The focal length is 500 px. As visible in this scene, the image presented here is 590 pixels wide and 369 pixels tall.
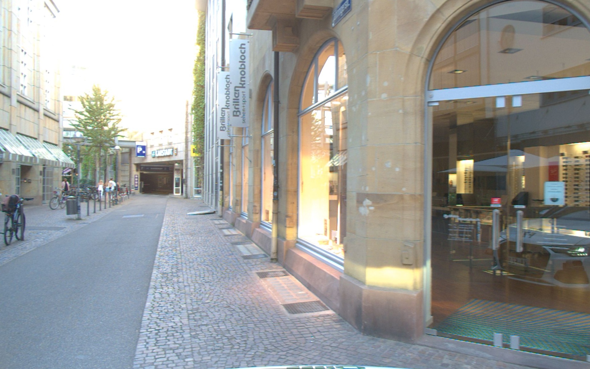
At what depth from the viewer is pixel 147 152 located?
51111mm

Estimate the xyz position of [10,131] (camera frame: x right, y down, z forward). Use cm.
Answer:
(-1450, -242, 2491)

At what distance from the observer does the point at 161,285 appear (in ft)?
24.0

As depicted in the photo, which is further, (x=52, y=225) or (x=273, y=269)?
(x=52, y=225)

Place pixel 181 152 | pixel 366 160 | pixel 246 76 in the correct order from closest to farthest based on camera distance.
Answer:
1. pixel 366 160
2. pixel 246 76
3. pixel 181 152

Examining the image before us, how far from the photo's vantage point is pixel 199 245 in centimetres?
1171

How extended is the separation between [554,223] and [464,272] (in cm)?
417

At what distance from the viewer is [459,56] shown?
22.2 ft

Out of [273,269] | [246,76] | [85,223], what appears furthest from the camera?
[85,223]

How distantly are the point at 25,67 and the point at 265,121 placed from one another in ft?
71.9

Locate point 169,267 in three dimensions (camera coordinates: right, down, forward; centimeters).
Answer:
(-229, 145, 872)

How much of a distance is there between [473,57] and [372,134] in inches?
109

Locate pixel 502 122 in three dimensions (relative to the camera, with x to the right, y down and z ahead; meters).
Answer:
(6.71, -1.88, 16.45)

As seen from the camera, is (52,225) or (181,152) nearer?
(52,225)

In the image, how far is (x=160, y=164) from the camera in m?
55.7

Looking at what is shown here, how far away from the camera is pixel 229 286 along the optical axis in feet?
23.4

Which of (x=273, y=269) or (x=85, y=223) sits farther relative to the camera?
(x=85, y=223)

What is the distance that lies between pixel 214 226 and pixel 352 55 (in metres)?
12.1

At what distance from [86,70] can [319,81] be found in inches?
1914

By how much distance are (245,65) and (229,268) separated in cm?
602

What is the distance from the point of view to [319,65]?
760 centimetres

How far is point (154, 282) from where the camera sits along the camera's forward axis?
749 centimetres

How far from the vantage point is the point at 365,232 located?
16.4ft
